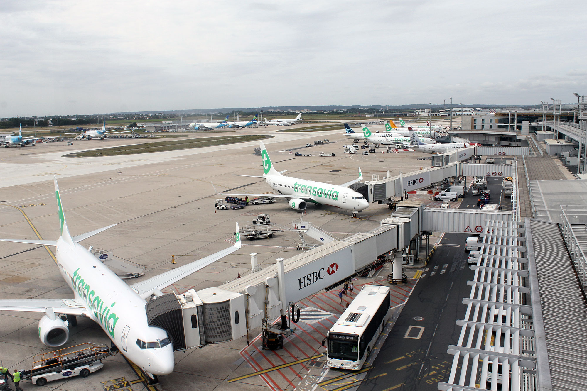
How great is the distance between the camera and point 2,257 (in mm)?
44938

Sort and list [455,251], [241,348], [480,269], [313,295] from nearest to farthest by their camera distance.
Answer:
[480,269]
[241,348]
[313,295]
[455,251]

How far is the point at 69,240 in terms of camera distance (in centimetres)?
3359

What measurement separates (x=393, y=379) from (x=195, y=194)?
5626 cm

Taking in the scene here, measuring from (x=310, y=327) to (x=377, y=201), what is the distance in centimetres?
2895

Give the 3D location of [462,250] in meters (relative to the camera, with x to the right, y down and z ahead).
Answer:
(17.46, 5.65, 43.91)

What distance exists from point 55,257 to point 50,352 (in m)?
21.2

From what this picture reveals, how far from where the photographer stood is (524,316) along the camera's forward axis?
60.5 feet

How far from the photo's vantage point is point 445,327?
27812 mm

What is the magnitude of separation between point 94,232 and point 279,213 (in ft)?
88.3

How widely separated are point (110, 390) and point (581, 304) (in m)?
22.6

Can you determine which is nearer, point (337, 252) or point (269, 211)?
point (337, 252)

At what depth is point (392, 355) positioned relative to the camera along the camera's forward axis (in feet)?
81.5

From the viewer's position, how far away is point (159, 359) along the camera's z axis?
1956 centimetres

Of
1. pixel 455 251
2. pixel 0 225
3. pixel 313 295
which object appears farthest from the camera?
pixel 0 225

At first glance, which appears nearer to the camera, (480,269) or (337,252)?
(480,269)

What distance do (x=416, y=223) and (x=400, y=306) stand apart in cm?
894

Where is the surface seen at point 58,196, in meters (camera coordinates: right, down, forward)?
(-20.09, 0.05, 36.41)

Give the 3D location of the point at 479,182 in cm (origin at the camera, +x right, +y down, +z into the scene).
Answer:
(3351, -227, 7681)

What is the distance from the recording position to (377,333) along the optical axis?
26.2 meters

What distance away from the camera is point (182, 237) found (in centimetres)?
4884

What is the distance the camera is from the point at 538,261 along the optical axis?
2227cm

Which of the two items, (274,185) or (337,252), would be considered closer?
(337,252)
